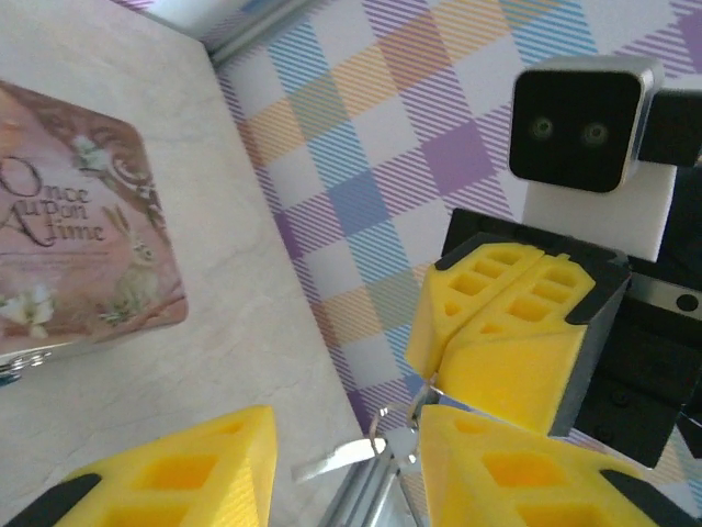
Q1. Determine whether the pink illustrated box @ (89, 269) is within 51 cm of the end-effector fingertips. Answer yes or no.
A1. yes

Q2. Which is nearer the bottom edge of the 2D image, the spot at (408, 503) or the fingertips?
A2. the spot at (408, 503)

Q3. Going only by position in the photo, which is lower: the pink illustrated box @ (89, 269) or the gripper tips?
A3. the gripper tips

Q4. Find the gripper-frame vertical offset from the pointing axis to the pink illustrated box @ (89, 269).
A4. 5.6 cm down

